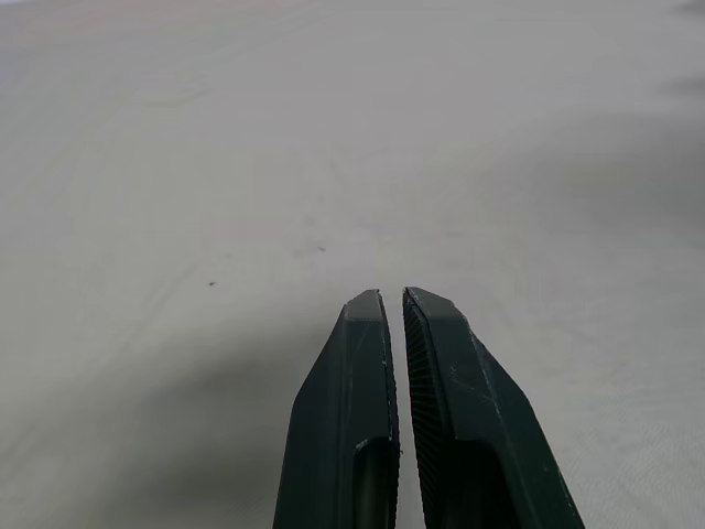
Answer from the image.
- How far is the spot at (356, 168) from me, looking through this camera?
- approx. 20.5 cm
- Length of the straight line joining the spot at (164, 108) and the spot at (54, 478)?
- approx. 22.4 cm
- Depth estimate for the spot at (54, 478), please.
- approx. 10.9 cm
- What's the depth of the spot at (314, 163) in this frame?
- approx. 21.1 cm
